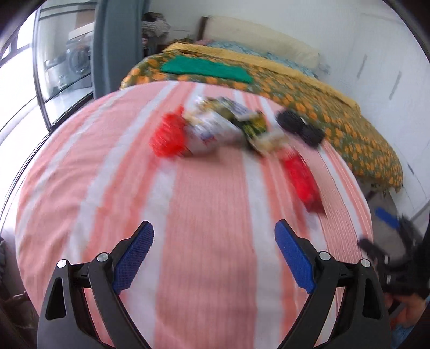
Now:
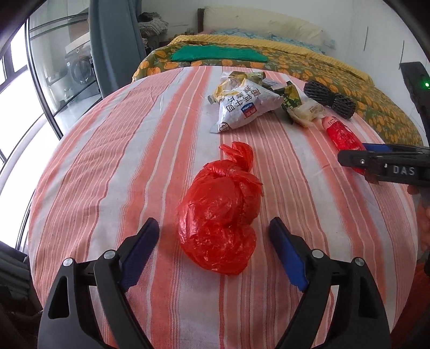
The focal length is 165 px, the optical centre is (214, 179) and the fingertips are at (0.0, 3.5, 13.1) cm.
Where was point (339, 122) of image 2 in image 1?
[296, 154]
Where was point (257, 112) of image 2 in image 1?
[216, 141]
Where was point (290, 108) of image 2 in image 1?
[251, 137]
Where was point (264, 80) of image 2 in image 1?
[235, 107]
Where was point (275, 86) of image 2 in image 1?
[243, 114]
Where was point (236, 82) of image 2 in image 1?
[202, 112]
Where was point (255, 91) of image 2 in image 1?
[216, 123]
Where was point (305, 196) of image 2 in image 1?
[243, 217]
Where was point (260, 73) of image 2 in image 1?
[227, 105]
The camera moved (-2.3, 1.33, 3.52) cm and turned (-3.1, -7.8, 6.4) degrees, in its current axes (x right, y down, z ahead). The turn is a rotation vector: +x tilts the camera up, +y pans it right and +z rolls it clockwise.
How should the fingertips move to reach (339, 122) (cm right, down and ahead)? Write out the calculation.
In image 1: (296, 154)
Lens distortion: too large to triangulate
Estimated depth: about 17.0 cm
Right of the camera: about 17.2 cm
Down from the camera: about -7.9 cm
Offset = (right, down, depth) - fingertips = (17.2, -7.9, 17.0) - (0.0, 3.5, 13.1) = (17.2, -11.4, 3.9) cm
Between the fingers? no
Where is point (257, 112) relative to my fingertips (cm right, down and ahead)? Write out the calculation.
In image 1: (216, 141)
Lens distortion: too large to triangulate
Estimated depth: about 17.0 cm
Right of the camera: about 4.8 cm
Down from the camera: about -7.6 cm
Offset = (right, down, depth) - fingertips = (4.8, -7.6, 17.0) - (0.0, 3.5, 13.1) = (4.8, -11.1, 3.9) cm
Between the fingers? no
